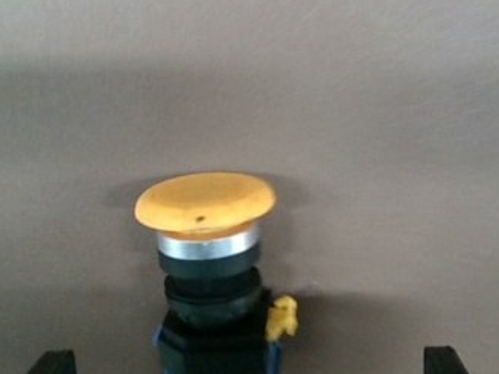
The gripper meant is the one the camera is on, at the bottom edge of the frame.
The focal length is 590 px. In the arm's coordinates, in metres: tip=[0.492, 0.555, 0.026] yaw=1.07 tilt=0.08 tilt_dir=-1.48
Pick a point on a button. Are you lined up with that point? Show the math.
Button: at (207, 307)
Going straight down, the gripper lands at: (251, 355)
Offset right in the image ≈ -0.012 m
Offset up in the image ≈ 0.014 m
Image right, in the arm's axes = (cos(yaw), sin(yaw)) = (cos(1.07), sin(1.07)) = (0.480, 0.877)
Image up, in the arm's axes = (-sin(yaw), cos(yaw)) = (-0.877, 0.480)
Move = offset right · image right + offset up · image up = -0.012 · (0.480, 0.877) + 0.014 · (-0.877, 0.480) = (-0.018, -0.004) m
New position = tip + move = (0.492, 0.555) + (-0.018, -0.004) = (0.474, 0.551) m
Length of the move = √((-0.018)² + (-0.004)²) = 0.018 m
Lined up (within 0.02 m)? 0.018 < 0.02, so yes
